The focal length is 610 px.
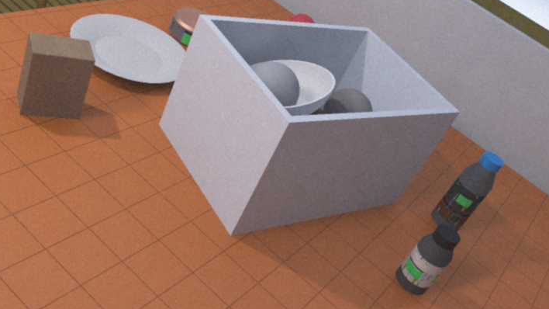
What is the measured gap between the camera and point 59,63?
27.33 inches

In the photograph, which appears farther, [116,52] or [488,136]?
[488,136]

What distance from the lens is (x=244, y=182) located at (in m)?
0.681

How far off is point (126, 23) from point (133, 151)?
293 millimetres

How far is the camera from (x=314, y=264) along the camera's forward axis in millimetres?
730

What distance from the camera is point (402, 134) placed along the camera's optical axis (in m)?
0.764

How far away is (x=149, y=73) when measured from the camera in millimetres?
894

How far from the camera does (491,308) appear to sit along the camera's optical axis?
800 millimetres

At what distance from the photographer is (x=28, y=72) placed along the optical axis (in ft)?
2.267

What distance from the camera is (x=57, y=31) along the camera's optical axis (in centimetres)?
89.0

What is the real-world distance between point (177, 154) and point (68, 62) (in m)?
0.175

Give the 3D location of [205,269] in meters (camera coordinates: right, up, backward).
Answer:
(-0.073, -0.122, -0.656)

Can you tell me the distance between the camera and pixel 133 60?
90.5 centimetres

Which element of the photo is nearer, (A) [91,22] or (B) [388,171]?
(B) [388,171]

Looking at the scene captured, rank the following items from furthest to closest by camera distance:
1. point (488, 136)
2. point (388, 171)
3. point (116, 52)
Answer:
1. point (488, 136)
2. point (116, 52)
3. point (388, 171)

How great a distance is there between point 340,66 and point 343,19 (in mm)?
381

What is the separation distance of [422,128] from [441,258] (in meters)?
0.165

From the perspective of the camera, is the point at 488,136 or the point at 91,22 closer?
the point at 91,22

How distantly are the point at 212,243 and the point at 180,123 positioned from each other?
170mm

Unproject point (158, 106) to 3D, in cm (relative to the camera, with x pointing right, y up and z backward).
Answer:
(-16.1, 6.6, -84.7)

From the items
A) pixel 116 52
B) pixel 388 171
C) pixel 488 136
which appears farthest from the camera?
pixel 488 136

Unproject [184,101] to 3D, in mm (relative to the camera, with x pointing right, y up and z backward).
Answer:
(-112, 66, -762)

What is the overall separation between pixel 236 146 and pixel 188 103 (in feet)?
0.352
